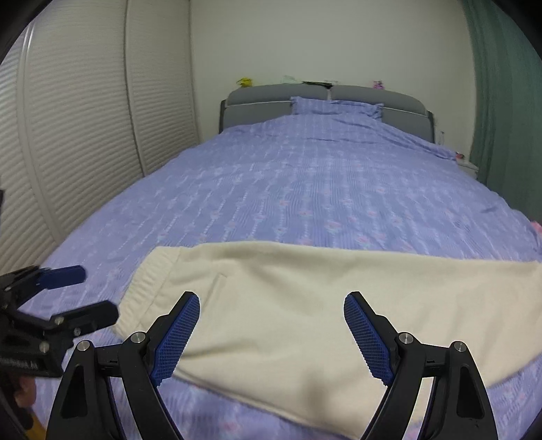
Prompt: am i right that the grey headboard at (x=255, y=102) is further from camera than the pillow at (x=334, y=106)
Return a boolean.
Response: true

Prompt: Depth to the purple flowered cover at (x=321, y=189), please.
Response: 55.4 cm

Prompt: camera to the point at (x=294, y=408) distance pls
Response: 14.8 cm

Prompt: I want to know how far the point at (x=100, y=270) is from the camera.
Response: 34.8 cm

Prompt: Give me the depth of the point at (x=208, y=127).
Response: 214.2 cm

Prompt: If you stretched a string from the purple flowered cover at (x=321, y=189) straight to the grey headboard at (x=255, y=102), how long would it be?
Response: 147.7 cm

